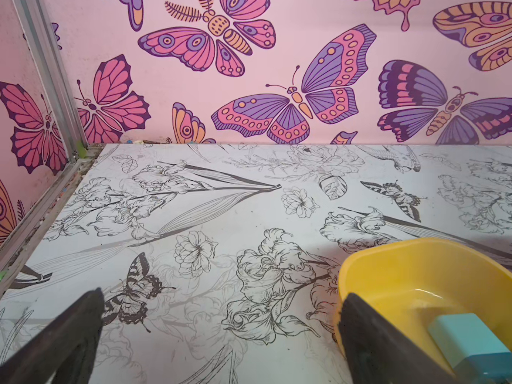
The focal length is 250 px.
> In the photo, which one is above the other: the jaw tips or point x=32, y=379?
The jaw tips
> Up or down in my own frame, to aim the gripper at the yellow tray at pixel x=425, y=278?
Down
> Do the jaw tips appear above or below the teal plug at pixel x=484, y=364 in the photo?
Above
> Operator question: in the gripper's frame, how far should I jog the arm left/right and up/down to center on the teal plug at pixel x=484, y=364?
Right 20.1 centimeters, down 12.9 centimeters
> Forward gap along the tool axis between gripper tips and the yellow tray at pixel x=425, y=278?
Approximately 12.4 centimeters
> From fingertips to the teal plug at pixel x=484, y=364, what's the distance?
Approximately 24.3 centimeters
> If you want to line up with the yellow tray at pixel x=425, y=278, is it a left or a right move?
Right
